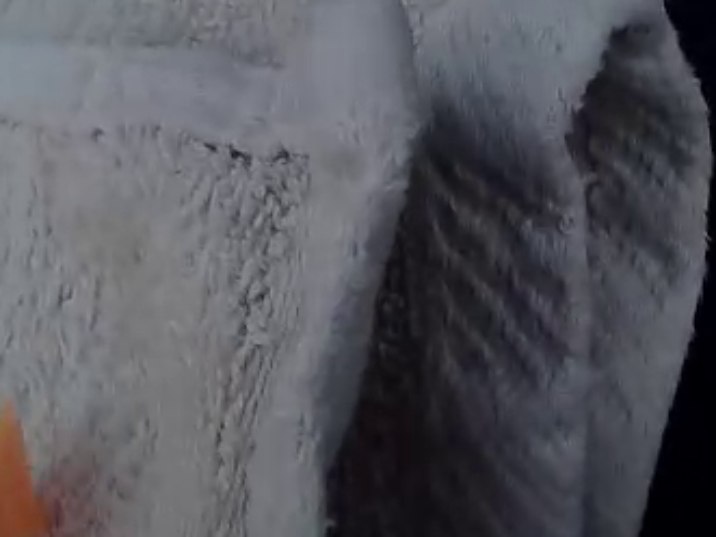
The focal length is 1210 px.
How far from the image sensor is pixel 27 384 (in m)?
0.126

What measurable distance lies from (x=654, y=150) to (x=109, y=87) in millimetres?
56

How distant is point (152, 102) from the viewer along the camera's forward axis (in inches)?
4.65

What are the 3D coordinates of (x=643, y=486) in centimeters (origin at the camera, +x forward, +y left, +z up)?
(11.9, -2.9, -2.3)

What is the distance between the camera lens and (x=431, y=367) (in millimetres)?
106

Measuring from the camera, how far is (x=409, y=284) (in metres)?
0.105

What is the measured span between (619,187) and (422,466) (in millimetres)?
34

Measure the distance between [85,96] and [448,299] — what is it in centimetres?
4.7

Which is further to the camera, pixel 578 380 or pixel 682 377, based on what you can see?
pixel 682 377

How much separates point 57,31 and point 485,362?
7.0 centimetres

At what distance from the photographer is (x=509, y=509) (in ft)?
0.347

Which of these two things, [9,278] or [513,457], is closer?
[513,457]

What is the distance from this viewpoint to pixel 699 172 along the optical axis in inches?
4.59

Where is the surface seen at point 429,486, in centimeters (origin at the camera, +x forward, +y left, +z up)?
(10.8, -0.6, -2.0)

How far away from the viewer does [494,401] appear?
105mm

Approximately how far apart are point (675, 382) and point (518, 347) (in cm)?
2.6

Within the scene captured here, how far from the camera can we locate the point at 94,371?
121 millimetres

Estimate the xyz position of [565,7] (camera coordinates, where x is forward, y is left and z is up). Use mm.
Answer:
(100, -18, 22)

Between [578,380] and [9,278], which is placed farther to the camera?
[9,278]

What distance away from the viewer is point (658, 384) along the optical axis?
12.0cm
